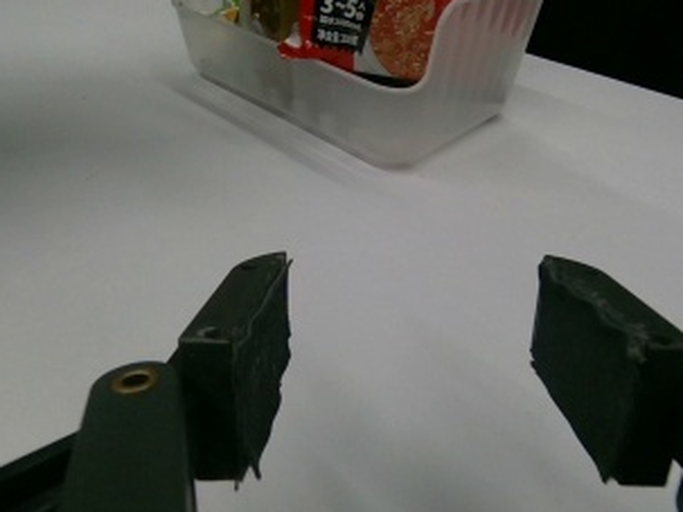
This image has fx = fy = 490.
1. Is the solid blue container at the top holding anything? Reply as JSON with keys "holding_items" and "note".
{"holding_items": true, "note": "The container is translucent and whitish, not solid blue."}
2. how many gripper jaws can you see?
There are two gripper jaws in view.
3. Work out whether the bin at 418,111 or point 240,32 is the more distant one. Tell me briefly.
I'd go with point 240,32.
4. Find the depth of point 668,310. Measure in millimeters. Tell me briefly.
204 millimetres from the camera.
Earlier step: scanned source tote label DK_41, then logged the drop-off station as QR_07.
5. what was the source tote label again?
It was DK_41.
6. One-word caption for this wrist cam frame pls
Gripper
